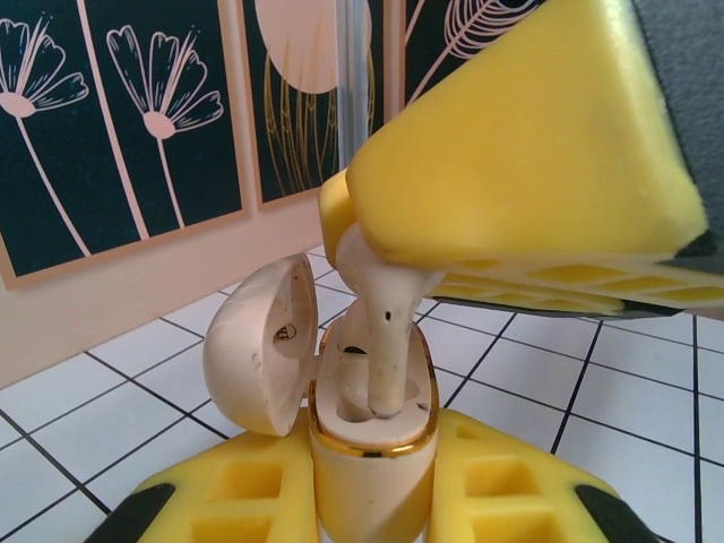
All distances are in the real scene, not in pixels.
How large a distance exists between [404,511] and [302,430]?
0.070 ft

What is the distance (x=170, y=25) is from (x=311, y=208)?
369 millimetres

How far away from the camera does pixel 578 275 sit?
0.062 m

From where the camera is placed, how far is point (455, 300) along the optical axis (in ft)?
0.326

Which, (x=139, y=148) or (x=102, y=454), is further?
(x=139, y=148)

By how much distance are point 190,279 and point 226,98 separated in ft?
0.854

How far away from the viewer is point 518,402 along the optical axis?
433mm

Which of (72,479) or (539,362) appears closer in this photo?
(72,479)

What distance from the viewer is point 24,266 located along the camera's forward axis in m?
0.462

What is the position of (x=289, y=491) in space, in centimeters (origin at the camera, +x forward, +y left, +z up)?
(6.3, 1.0, -3.1)

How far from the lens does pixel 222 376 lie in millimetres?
68

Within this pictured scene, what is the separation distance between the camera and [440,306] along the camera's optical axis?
623 mm

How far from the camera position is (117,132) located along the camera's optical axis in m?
0.512

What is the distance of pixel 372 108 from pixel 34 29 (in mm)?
533

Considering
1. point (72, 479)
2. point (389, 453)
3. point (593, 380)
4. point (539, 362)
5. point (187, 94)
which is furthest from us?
point (187, 94)

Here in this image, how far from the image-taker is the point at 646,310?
9.1cm

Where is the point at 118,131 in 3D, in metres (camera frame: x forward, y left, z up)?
(0.513, 0.279, 0.164)

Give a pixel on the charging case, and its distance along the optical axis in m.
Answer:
(365, 471), 0.066 m
